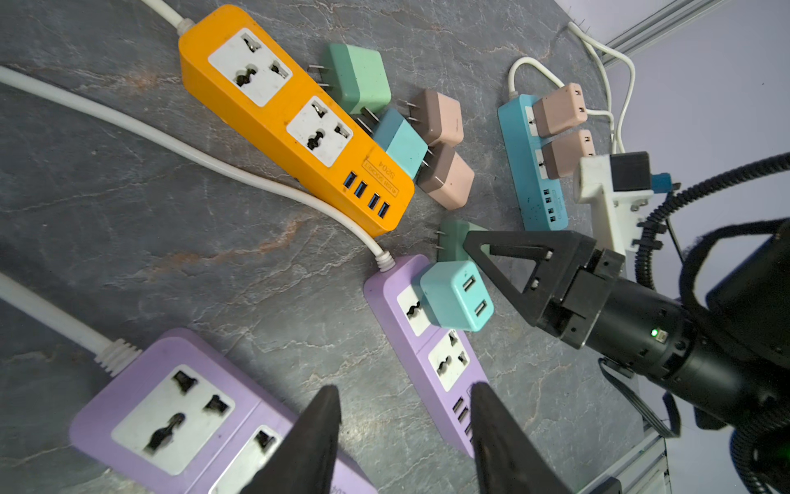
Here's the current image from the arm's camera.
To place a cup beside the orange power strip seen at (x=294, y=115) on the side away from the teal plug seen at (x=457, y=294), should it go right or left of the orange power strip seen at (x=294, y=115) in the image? left
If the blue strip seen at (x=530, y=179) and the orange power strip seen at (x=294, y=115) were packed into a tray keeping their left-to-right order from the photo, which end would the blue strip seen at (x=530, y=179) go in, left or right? right
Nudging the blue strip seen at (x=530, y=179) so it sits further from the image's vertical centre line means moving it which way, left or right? right
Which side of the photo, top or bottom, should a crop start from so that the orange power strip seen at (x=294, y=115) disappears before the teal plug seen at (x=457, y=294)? top
